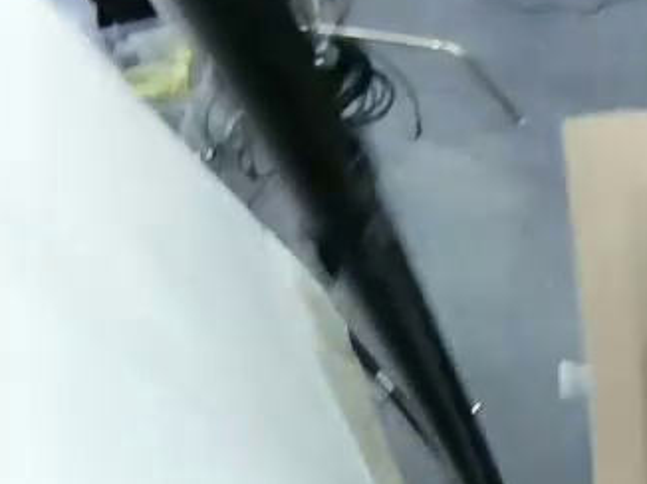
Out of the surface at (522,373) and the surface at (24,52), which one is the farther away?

surface at (522,373)

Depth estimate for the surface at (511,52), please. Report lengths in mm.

1807

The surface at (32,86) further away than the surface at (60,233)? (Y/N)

Y

